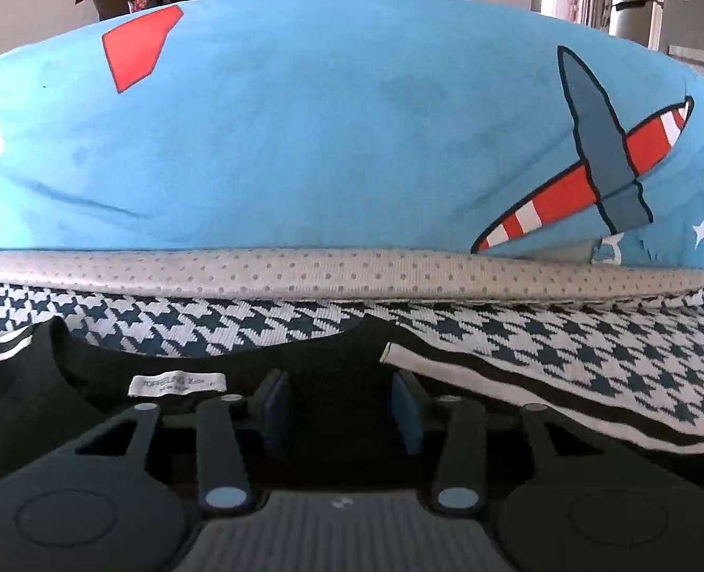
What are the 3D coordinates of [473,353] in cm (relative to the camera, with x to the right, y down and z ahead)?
(5.7, 3.2, 17.7)

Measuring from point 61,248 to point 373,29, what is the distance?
26.0cm

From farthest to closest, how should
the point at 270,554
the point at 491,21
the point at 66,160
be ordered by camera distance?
1. the point at 66,160
2. the point at 491,21
3. the point at 270,554

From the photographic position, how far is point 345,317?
201 mm

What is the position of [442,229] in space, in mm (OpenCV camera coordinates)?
(53, -33, 225)

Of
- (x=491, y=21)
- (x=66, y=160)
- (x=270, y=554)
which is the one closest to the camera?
(x=270, y=554)

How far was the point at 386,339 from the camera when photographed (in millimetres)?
170

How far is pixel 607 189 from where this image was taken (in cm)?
21.1

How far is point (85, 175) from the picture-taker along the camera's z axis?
214 millimetres

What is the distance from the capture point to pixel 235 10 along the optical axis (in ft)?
0.603

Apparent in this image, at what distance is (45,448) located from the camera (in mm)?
115

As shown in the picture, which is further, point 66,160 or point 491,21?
point 66,160

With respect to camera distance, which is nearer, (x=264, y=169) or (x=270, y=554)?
(x=270, y=554)

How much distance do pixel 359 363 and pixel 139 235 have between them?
0.173 metres

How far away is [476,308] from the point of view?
0.208 metres

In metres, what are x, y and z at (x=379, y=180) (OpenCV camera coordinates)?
(0.016, -0.059, 0.216)

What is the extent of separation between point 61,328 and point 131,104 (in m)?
0.141

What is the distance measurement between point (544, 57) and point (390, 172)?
0.403 feet

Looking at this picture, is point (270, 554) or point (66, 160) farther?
point (66, 160)

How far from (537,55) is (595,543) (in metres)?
0.241

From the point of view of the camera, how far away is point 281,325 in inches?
7.65

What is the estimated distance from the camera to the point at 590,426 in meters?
0.139

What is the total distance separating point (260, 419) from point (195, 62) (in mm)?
206
